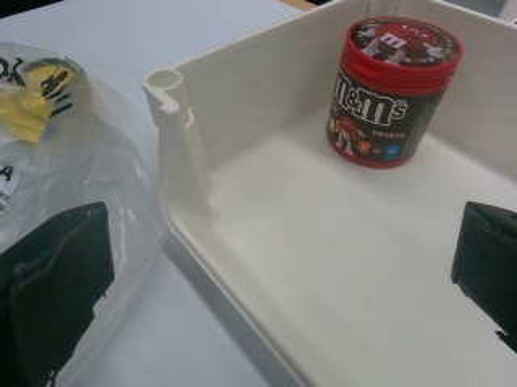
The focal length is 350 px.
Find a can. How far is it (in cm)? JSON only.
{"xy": [401, 58], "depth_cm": 18.3}
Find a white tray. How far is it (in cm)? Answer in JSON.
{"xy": [319, 234], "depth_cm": 20.2}
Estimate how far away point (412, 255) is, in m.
0.193
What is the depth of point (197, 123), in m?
0.199
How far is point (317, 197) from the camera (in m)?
0.219
